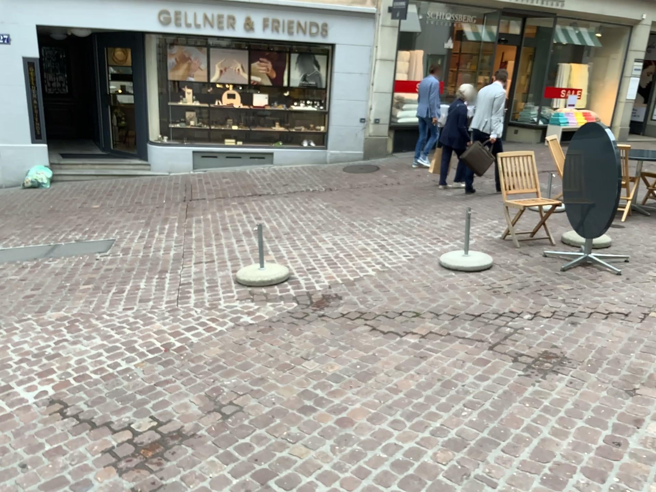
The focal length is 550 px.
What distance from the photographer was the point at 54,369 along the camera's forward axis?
326 cm

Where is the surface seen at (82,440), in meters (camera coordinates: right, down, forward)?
(-1.11, 0.90, 2.55)

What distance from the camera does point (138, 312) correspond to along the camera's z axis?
13.4ft

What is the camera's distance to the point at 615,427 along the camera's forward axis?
8.27 ft

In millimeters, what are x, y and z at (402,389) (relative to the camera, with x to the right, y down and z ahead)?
(421, 756, 2904)

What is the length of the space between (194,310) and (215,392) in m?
1.27

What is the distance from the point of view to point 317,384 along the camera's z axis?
298 cm

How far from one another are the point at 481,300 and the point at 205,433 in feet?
7.95

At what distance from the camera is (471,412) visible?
267 centimetres

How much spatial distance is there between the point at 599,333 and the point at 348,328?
162 cm

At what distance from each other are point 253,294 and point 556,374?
7.63 ft

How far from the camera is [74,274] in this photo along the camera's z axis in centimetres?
499

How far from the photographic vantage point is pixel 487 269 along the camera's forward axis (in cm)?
483

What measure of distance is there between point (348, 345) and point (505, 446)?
124cm

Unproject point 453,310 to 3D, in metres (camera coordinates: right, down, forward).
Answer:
(0.95, 0.46, 3.98)

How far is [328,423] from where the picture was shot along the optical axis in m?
2.61

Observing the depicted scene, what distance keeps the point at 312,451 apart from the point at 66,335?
2173mm

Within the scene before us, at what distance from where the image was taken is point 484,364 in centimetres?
315

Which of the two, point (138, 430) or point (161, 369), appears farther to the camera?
point (161, 369)
